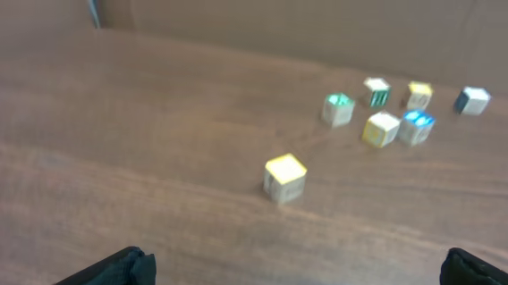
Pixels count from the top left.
The pale cube at (x=384, y=123) and the yellow-rimmed cube at (x=286, y=171) are 6.1 in apart.
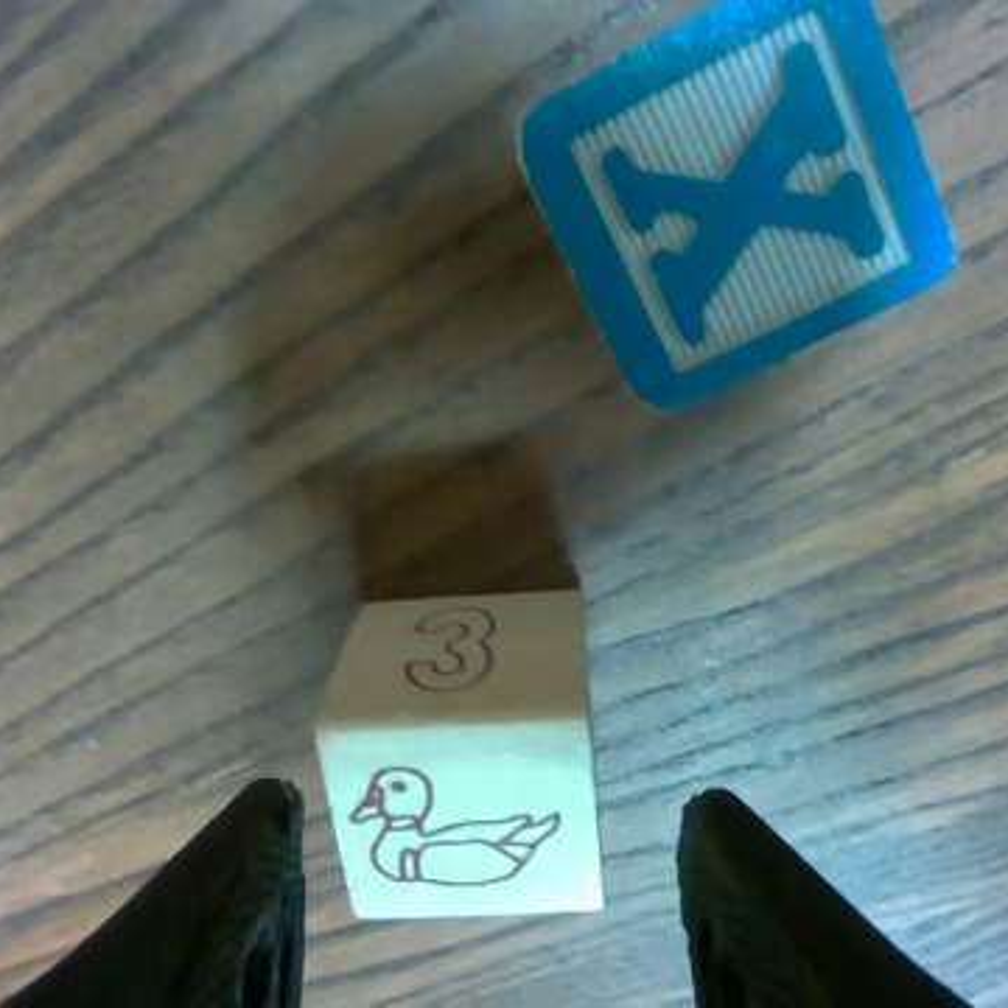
The blue cube at (x=729, y=172) and the pale wooden cube at (x=455, y=746) are 2.5 in apart.
